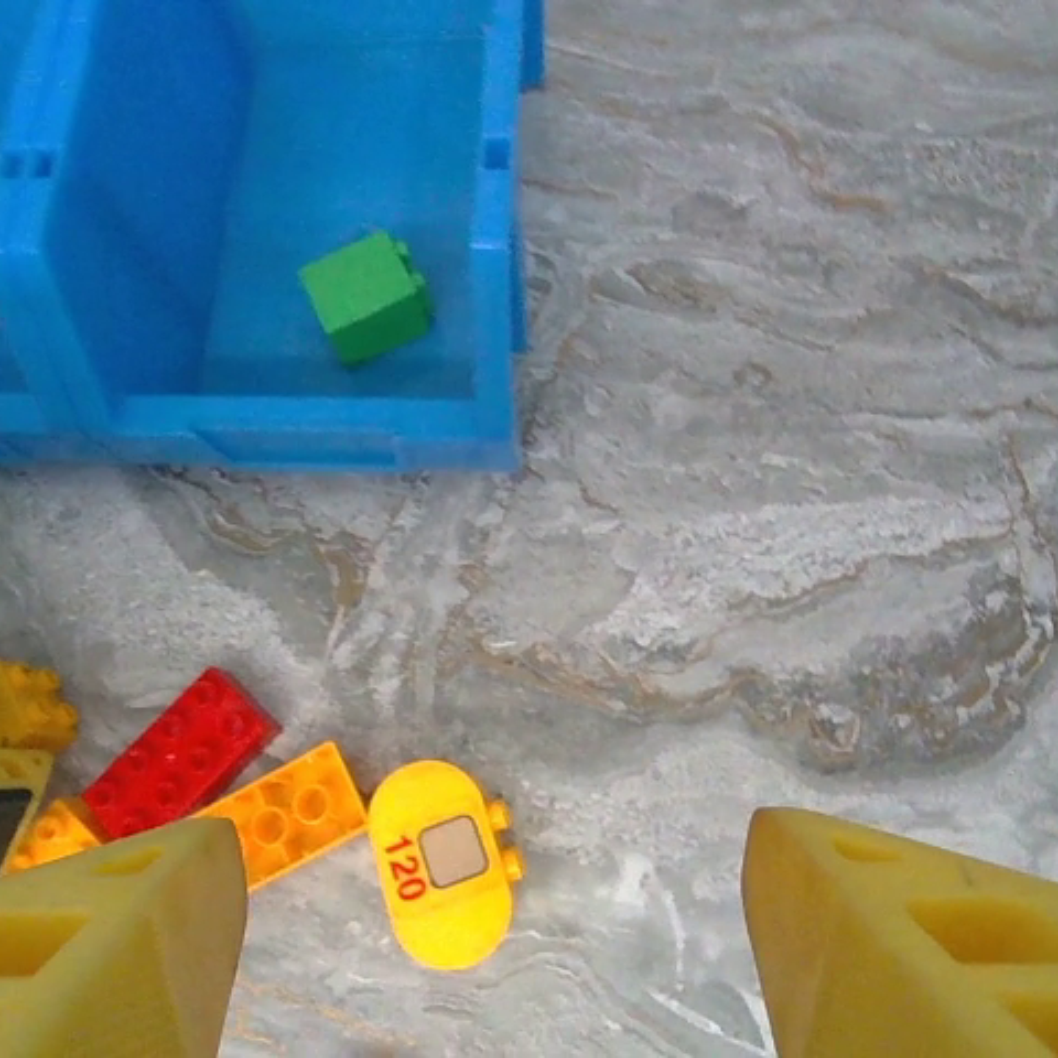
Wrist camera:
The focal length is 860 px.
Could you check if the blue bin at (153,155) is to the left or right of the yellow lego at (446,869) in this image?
left
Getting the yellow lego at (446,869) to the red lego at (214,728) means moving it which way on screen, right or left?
left
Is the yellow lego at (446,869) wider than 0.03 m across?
yes
